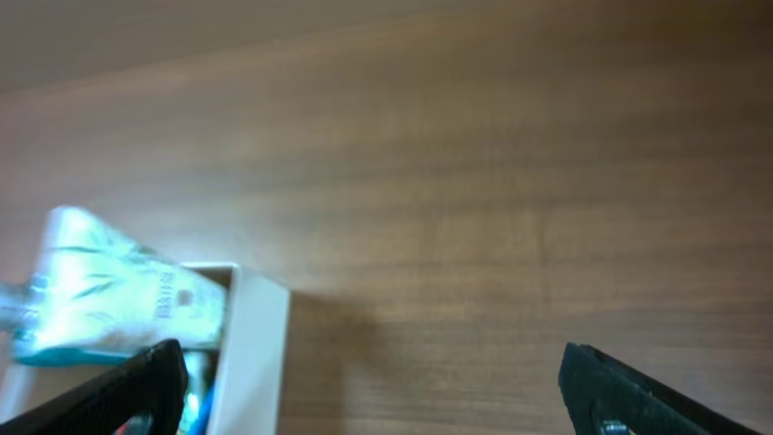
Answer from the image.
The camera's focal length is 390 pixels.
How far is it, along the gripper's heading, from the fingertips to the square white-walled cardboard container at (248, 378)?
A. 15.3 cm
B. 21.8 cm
A

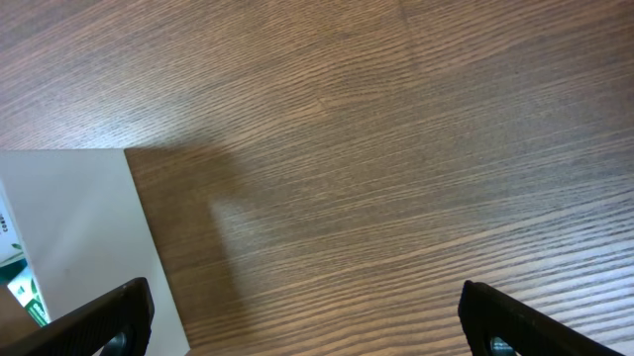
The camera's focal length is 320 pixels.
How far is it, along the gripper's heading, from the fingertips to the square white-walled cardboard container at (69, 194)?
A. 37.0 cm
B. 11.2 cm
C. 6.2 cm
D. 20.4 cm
B

